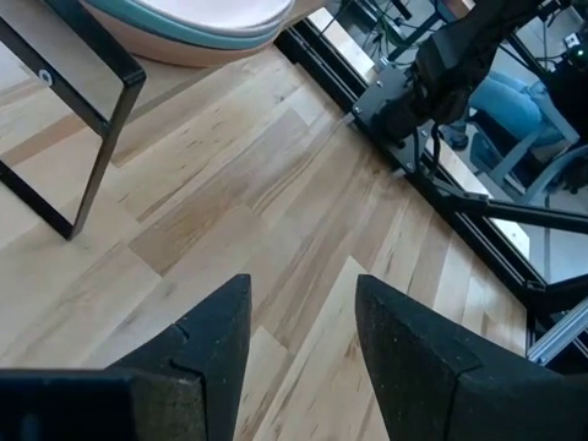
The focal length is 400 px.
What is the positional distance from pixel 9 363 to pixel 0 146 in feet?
0.503

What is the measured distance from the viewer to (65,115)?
0.315m

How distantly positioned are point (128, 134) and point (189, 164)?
60 millimetres

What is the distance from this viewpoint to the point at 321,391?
35.2 cm

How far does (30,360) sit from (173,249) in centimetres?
12.7

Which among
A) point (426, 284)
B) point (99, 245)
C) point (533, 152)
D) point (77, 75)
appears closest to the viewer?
point (77, 75)

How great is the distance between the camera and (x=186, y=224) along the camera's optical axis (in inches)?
13.47

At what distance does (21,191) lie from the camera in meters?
0.270

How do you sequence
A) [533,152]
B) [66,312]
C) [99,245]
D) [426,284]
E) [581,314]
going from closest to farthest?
1. [66,312]
2. [99,245]
3. [426,284]
4. [581,314]
5. [533,152]

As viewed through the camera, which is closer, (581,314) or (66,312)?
(66,312)

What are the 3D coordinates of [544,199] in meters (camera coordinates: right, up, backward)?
(1.221, 0.105, -1.989)

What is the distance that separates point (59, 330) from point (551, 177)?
217.1cm

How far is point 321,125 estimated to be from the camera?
530 mm

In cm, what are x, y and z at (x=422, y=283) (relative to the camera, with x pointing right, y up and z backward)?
(16.2, -8.0, -51.3)

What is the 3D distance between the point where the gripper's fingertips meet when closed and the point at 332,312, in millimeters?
301

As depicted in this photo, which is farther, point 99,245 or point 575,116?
point 575,116

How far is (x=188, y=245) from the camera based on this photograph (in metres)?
0.334

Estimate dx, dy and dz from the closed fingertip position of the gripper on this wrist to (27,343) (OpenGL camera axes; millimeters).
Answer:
(-170, -57, -127)

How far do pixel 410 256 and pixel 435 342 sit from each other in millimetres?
472

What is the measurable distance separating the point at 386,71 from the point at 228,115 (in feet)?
1.115

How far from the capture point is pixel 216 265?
342mm

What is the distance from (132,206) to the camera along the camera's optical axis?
0.319 metres

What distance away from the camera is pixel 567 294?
60.5 centimetres

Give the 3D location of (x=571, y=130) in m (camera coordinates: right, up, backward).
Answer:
(1.194, 0.388, -1.762)

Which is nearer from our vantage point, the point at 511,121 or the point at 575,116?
the point at 575,116

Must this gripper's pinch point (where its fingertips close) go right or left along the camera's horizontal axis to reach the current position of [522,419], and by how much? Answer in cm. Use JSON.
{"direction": "right", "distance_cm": 2.3}

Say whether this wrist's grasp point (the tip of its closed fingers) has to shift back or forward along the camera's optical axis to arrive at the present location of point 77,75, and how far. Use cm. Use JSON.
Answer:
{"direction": "forward", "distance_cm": 5.8}
